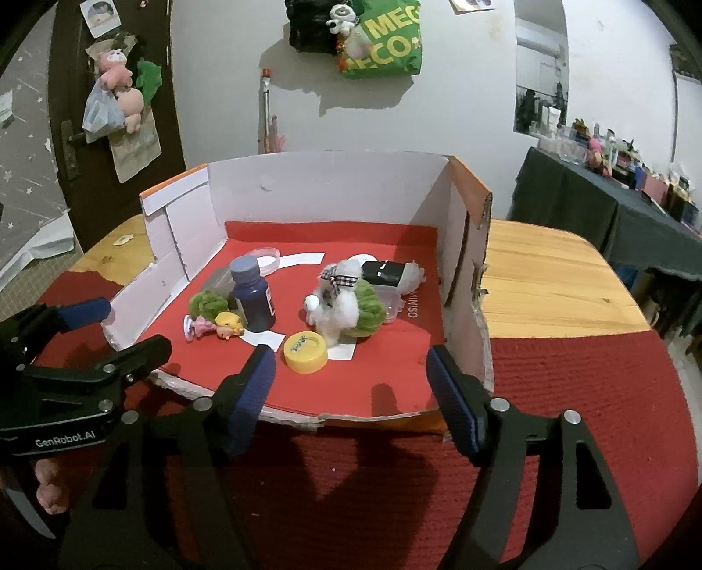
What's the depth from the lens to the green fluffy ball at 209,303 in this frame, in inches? 7.7 in
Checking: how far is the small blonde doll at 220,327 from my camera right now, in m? 0.186 m
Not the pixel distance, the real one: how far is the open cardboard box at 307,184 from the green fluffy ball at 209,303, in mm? 160 mm
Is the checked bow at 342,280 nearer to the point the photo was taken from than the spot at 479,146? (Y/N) Y
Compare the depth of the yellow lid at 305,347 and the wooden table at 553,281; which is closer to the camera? the yellow lid
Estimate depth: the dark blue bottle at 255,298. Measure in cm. 18.8 cm
